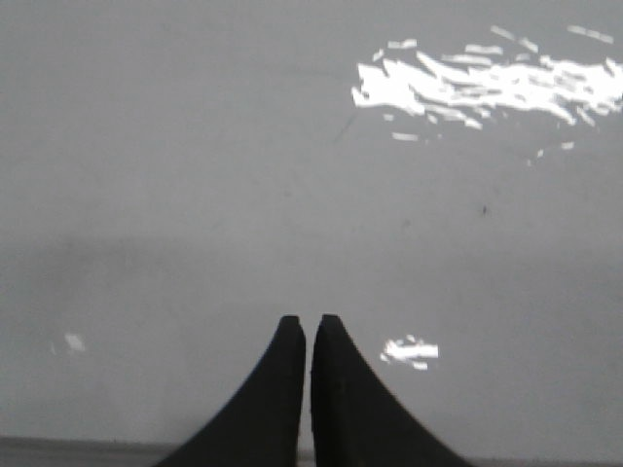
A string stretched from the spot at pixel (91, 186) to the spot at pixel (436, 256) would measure 138 millimetres.
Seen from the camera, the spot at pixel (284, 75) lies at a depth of 199 millimetres.
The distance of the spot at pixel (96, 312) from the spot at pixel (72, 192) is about 48 millimetres.
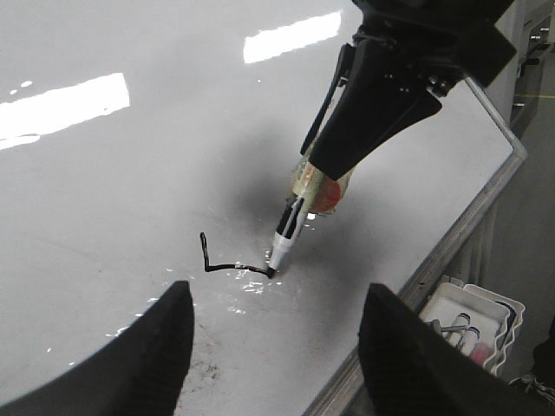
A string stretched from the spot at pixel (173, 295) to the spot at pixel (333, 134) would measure 160 millimetres.
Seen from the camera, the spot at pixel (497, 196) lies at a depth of 483 millimetres.
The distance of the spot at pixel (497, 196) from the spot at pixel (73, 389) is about 501 millimetres.
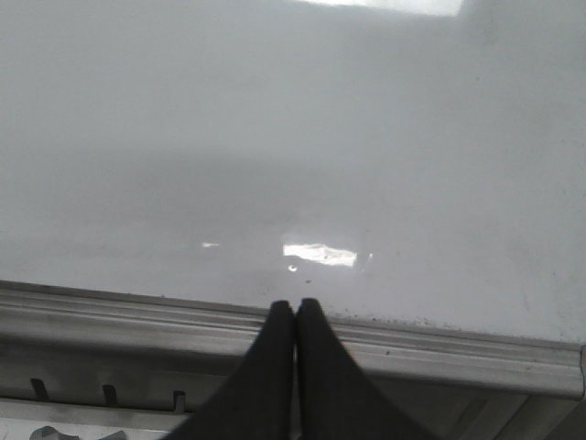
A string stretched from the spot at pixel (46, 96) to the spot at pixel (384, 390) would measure 166 millimetres.
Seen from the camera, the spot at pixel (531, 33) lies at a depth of 182 millimetres.
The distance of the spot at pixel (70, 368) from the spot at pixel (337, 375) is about 137 millimetres.
